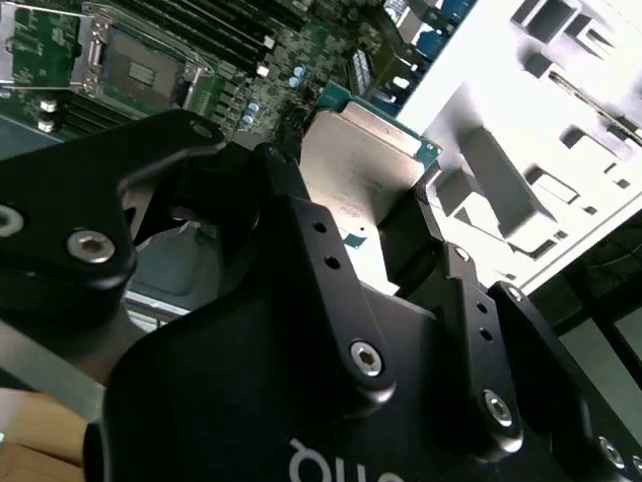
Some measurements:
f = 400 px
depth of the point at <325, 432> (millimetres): 63
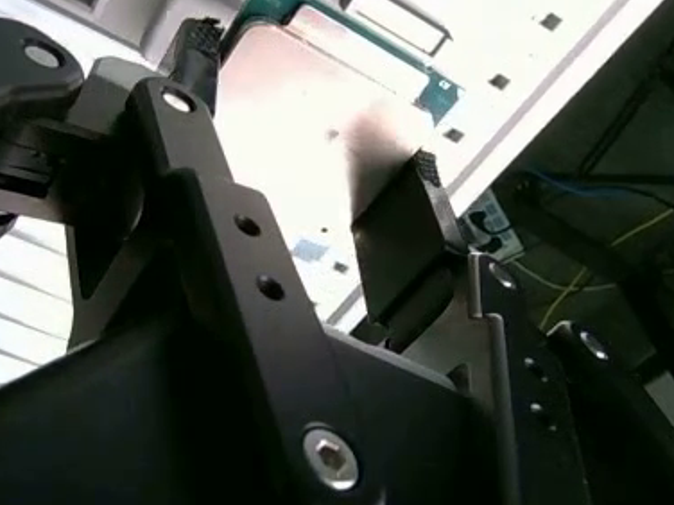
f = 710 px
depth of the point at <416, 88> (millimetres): 145
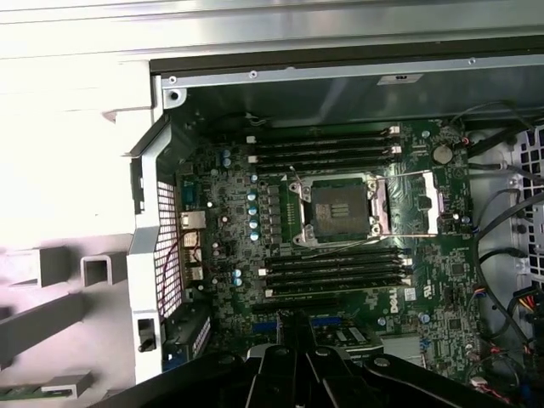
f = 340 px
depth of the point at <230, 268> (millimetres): 353
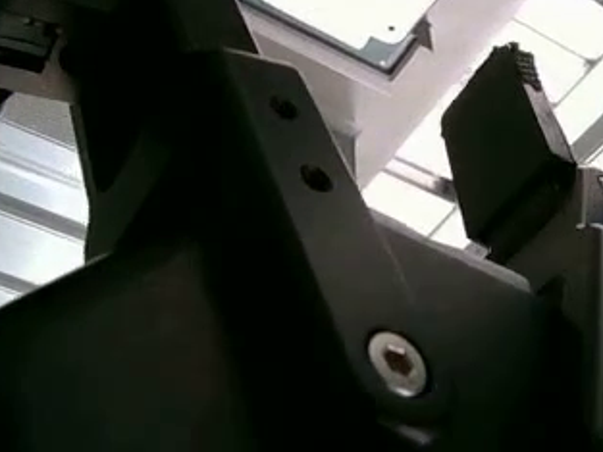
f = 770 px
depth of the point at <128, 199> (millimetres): 102
